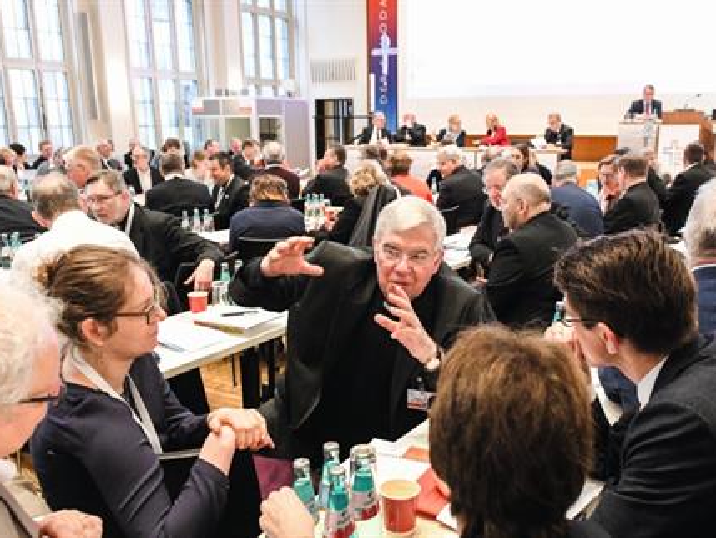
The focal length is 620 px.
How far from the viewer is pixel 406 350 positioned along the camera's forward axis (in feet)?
7.06

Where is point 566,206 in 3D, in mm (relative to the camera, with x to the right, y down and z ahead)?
(1660, -497, 4852)

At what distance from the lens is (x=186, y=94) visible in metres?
14.7

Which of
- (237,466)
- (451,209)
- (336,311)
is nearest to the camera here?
(237,466)

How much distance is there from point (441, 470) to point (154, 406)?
1.19 meters

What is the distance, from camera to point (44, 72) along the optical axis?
39.9 ft

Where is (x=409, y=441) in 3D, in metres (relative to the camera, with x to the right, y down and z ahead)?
(0.16, 0.53, 1.89)

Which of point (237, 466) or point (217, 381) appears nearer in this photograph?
point (237, 466)

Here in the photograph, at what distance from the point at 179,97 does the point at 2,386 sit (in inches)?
572

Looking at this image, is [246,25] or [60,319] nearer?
[60,319]

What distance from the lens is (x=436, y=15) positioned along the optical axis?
539 inches

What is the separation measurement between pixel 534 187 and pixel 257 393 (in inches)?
79.2

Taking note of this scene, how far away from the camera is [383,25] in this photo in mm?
14955

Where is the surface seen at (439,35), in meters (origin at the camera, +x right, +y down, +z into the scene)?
(1.83, -5.18, 13.77)

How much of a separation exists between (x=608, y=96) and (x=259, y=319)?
37.8 ft

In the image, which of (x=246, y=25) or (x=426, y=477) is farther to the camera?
(x=246, y=25)

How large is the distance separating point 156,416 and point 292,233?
262cm

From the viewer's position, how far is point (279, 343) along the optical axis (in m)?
4.93

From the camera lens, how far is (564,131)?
11.0 m

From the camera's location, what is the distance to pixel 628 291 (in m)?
1.39

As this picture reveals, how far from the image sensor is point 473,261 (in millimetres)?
4866

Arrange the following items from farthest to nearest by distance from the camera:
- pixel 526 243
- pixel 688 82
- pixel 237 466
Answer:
pixel 688 82 > pixel 526 243 > pixel 237 466

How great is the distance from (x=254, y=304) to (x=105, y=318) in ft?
3.72
